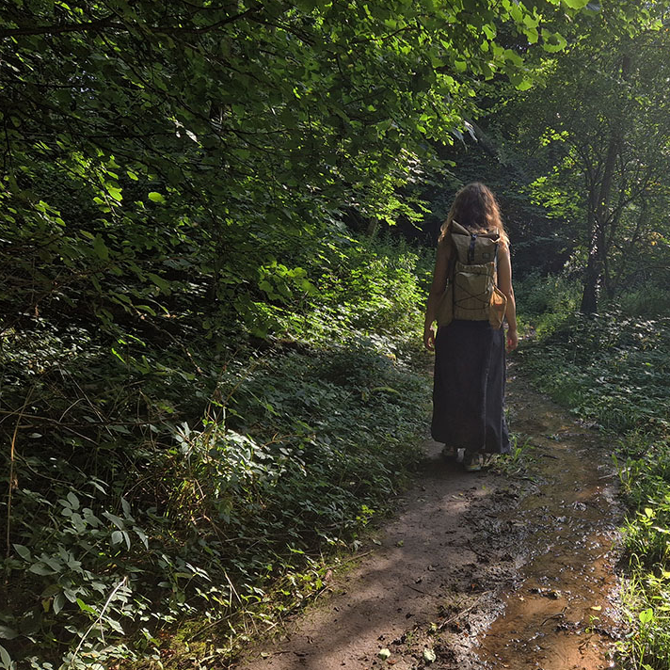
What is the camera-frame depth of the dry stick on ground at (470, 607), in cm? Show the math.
Edges: (438, 629), (493, 589)
True span across the view ≈ 38.3 cm
Span in pixels = sqrt((493 - 438)^2 + (629 - 589)^2) = 68 px
Focal length ≈ 510 px
Distance from the camera = focal length * true span / span in pixels = 510 * 38.3 / 68 = 287.2 cm
